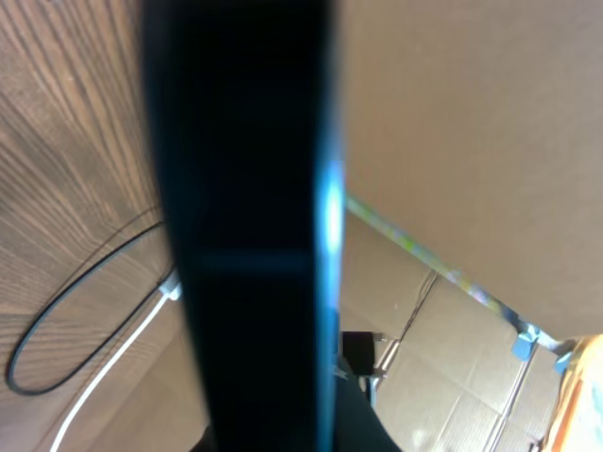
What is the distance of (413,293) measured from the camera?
1.045 m

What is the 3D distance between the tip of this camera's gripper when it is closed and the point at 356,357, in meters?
0.114

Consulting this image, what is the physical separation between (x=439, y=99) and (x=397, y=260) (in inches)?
20.18

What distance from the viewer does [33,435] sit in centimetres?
48.1

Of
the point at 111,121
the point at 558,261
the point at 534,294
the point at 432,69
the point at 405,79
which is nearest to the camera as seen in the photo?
the point at 111,121

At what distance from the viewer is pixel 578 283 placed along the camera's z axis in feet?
2.658

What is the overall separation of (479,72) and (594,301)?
0.581 meters

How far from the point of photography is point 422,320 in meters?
1.029

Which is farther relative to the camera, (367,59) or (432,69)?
(367,59)

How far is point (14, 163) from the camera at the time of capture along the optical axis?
20.9cm

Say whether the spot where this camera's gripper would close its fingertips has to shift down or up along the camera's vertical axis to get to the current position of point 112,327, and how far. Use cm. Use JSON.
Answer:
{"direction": "down", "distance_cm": 8.9}

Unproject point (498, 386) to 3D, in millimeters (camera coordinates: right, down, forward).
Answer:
(494, 402, 1017)

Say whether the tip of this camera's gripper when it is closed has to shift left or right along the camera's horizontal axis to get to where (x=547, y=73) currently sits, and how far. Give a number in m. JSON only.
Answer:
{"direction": "right", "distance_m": 0.309}

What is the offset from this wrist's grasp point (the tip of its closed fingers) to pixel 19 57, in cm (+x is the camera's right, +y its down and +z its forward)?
(-12.1, -10.7, 8.0)

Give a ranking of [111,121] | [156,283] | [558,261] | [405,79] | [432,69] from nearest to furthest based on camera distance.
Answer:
[111,121] → [156,283] → [432,69] → [405,79] → [558,261]

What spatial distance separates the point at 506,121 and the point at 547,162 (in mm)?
94

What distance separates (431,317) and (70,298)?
2.882 feet

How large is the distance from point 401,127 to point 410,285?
18.33 inches

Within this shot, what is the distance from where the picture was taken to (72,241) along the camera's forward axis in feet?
0.999

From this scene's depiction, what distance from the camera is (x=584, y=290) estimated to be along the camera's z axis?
819 mm

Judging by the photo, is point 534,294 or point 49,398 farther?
point 534,294

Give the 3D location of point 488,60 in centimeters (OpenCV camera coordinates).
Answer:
(24.8, -21.9, 53.9)

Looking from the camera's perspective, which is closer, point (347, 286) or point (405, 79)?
point (405, 79)

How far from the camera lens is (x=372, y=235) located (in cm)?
106.8

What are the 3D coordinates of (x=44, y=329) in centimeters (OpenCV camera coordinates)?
(-22.2, 9.0, 34.9)

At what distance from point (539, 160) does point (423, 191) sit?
25.7cm

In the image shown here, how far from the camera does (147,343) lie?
27.84 inches
